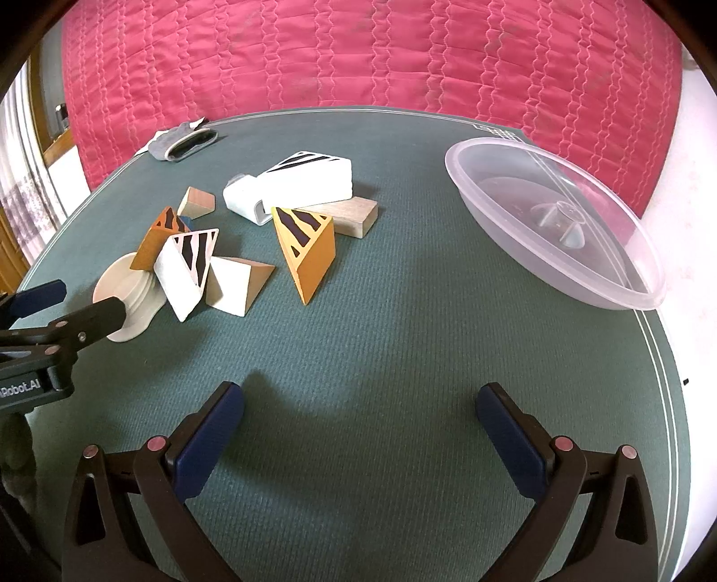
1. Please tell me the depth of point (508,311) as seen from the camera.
roughly 139 mm
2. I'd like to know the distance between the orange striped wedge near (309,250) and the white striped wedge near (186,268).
roughly 67 mm
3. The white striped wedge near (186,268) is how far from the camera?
roughly 123 mm
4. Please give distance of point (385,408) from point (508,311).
roughly 88 mm
